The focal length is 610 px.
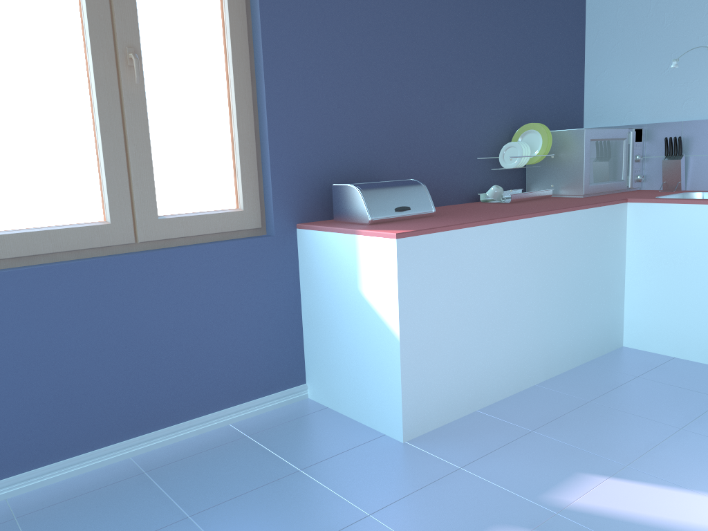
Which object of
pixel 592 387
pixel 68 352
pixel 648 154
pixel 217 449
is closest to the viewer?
pixel 68 352

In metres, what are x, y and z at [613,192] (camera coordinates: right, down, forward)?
(1.42, -0.40, 3.35)

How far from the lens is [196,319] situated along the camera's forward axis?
7.48ft

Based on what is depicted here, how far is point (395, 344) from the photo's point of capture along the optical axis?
214 cm

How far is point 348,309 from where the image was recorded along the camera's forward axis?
2320mm

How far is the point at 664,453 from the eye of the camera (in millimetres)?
2018

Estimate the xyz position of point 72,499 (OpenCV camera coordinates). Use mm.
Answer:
(-874, 727, 1906)

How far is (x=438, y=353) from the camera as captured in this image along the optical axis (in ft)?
7.37

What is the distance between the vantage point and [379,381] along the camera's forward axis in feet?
7.33

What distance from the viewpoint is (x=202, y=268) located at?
2.27 metres

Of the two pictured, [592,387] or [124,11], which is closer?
[124,11]

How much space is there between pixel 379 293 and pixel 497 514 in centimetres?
81

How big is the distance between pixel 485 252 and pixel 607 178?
134 centimetres

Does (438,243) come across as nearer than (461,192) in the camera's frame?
Yes

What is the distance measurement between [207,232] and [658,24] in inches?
107

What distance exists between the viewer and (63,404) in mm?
2014

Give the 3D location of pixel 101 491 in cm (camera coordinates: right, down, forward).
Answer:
(-80, 72, 194)

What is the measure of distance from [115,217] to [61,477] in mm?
880

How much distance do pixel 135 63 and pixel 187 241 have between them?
64cm

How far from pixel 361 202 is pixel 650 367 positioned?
157cm

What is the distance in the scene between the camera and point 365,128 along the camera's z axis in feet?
8.82

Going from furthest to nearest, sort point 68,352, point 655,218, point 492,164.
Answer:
point 492,164
point 655,218
point 68,352
